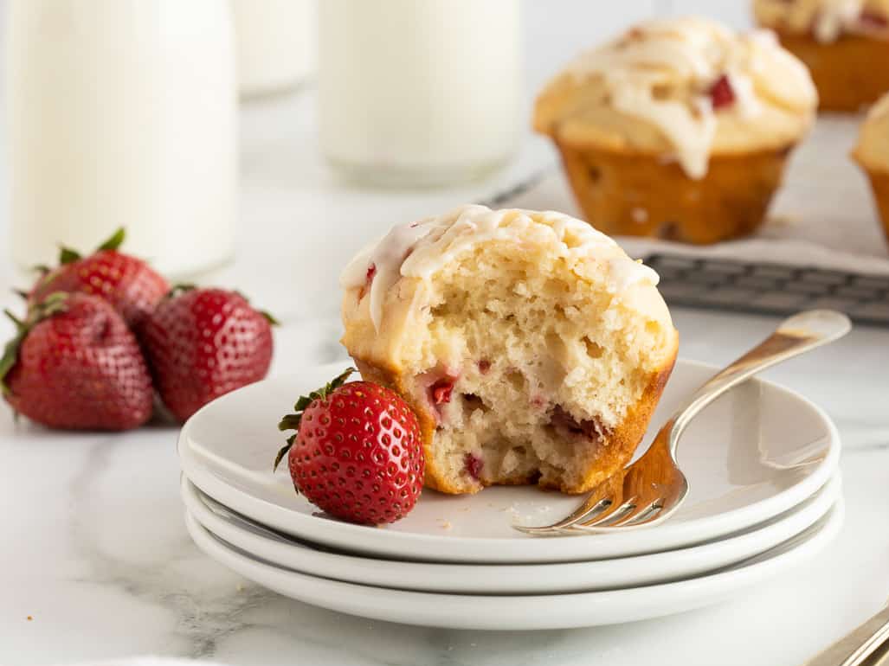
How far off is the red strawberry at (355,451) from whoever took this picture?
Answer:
~50.2 cm
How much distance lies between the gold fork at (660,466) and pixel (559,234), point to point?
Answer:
~6.4 cm
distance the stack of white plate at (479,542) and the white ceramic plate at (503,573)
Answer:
~0.8 cm
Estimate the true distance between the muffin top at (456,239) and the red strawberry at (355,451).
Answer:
~6.5 cm
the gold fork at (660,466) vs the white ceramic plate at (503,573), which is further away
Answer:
the gold fork
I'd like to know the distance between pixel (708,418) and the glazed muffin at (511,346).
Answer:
~6.1 cm
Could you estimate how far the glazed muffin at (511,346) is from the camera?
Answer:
~55.0 cm
